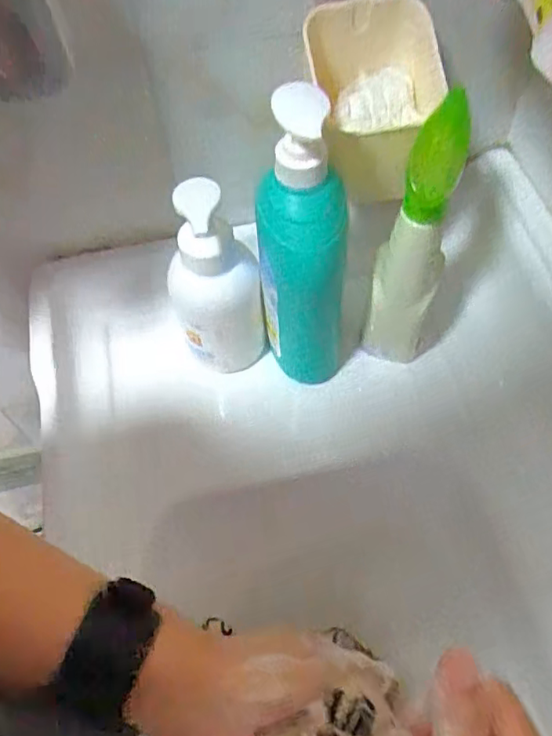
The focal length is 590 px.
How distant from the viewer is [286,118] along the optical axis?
40.7 cm

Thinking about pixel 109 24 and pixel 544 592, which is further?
pixel 544 592

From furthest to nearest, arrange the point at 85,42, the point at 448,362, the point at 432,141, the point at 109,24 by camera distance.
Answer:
1. the point at 448,362
2. the point at 432,141
3. the point at 85,42
4. the point at 109,24

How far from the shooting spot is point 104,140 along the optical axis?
465 mm

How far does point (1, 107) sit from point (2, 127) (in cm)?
3.3

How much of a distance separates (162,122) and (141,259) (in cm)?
16.5

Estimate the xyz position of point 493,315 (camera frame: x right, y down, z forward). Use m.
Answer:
(0.197, -0.048, 0.535)

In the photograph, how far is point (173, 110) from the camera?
42.3 cm

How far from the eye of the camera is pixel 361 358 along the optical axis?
0.575 metres

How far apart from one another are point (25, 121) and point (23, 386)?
0.446 m

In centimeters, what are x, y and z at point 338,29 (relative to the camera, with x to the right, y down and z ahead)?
(4.4, -24.1, 42.1)

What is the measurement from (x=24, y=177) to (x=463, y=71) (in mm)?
395

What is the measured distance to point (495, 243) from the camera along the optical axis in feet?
1.813

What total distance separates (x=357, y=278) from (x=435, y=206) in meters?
0.238

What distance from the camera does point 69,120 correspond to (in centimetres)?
42.9

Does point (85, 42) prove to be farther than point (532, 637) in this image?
No

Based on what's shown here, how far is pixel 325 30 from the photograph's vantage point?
421 millimetres

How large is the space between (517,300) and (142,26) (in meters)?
0.383

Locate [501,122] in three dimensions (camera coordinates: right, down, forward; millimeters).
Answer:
(211, -229, 553)

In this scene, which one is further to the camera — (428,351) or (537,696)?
(428,351)

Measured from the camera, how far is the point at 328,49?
42.9 cm

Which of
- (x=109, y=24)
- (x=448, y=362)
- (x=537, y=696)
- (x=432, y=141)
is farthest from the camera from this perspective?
(x=448, y=362)

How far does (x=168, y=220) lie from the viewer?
613 mm
